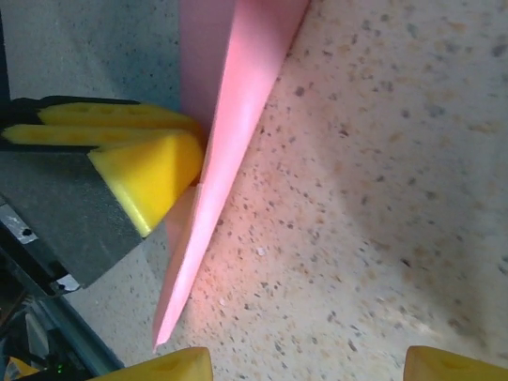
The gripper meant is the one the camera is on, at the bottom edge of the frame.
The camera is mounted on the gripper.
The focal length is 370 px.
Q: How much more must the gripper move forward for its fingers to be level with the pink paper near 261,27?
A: roughly 2.4 inches
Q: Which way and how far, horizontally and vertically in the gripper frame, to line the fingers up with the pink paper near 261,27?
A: left: 0.6 inches, up: 3.1 inches
